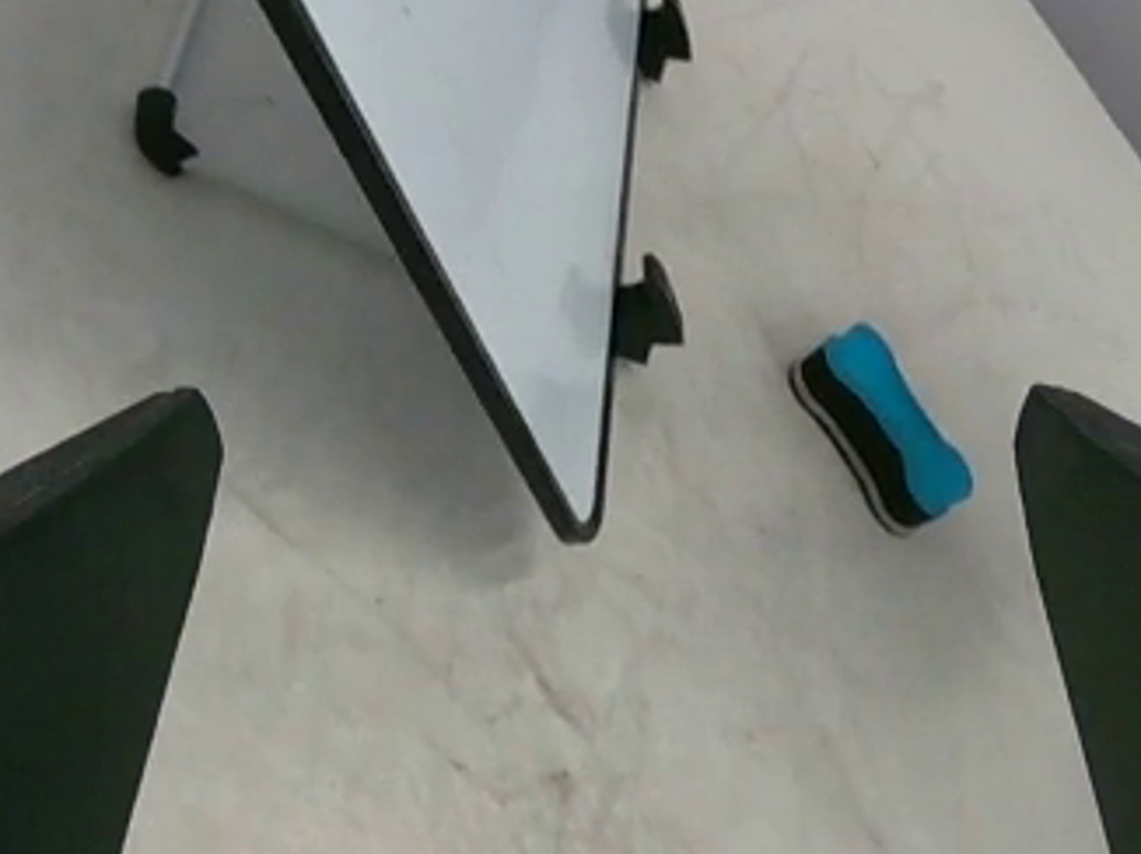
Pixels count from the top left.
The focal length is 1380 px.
Before the grasp: does the eraser seen at <848, 383> fit within a 0.8 inches grip aperture?
A: Yes
B: No
B: No

How long is the eraser seen at <848, 383> at its longest point?
A: 10.3 inches
B: 1.4 inches
C: 5.3 inches
D: 2.8 inches
D: 2.8 inches

